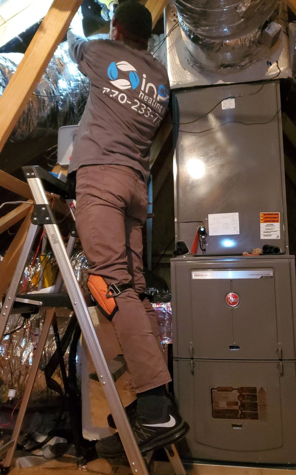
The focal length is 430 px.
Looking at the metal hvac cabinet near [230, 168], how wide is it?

about 1.8 feet

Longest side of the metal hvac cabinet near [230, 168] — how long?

about 2.8 feet

